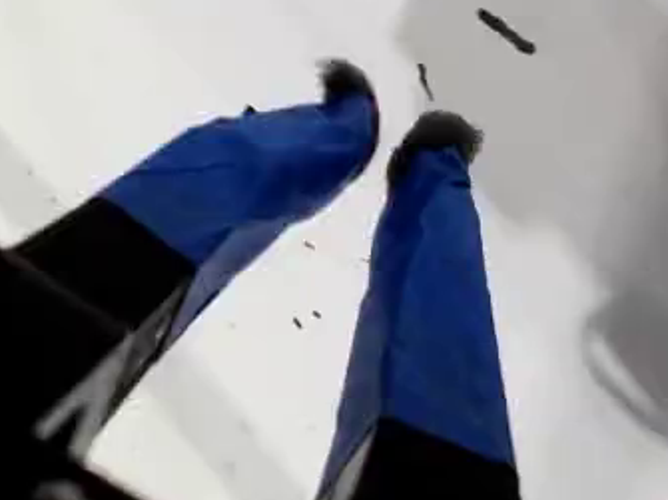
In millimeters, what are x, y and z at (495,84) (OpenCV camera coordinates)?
(38, -39, 229)

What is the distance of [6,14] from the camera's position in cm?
33.3

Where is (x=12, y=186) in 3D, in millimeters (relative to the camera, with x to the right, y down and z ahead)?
(-117, -24, 365)

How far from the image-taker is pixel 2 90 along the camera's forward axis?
13.71 inches

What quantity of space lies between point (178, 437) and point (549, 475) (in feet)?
0.49

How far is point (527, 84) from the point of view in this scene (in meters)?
0.22

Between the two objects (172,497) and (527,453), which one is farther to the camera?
(172,497)

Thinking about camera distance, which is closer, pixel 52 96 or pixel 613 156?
pixel 613 156

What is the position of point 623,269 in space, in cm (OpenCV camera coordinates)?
(6.8, 0.5, 22.6)

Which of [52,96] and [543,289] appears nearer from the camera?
[543,289]

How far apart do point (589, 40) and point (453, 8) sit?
0.115 feet

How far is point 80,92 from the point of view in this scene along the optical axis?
32.4cm

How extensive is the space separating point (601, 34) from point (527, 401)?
0.328 feet

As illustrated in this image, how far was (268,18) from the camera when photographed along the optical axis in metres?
0.26

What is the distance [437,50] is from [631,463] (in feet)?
0.37

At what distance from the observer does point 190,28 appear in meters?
0.28

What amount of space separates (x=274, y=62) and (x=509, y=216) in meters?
0.08

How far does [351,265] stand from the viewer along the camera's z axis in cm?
27.8

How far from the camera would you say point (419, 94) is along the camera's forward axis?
24.3cm

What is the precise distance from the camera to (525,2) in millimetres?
216

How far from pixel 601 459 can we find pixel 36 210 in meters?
0.22
